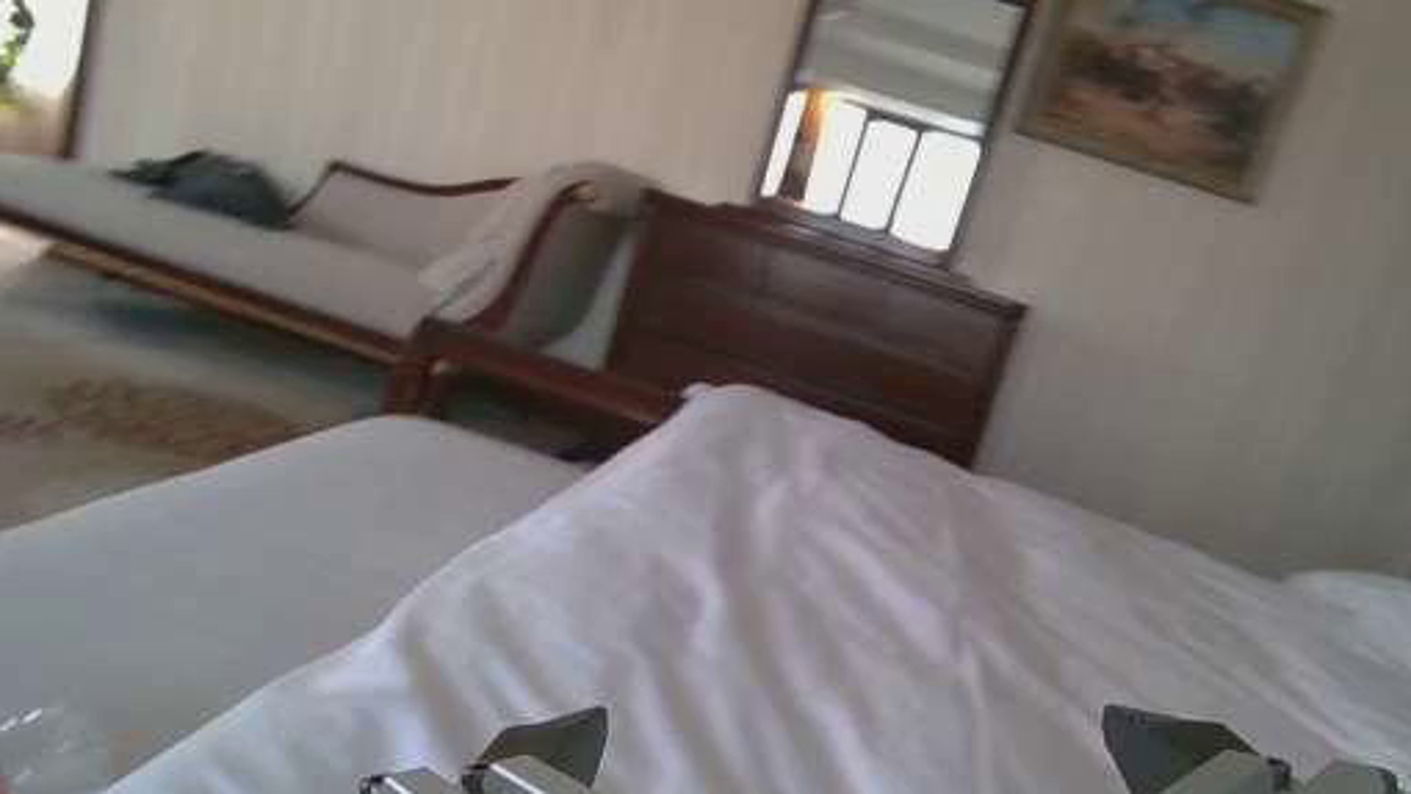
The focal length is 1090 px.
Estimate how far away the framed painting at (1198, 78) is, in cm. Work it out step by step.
Physical size ≈ 78.6 cm
Edges: (1049, 33), (1287, 106)
Size in the image = √((1287 − 1049)² + (106 − 33)²) = 249 px
Distance = focal length × physical size / size in the image = 1090 × 78.6 / 249 = 344.1 cm
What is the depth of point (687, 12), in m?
3.549
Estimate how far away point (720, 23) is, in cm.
354.3
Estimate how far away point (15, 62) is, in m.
4.064
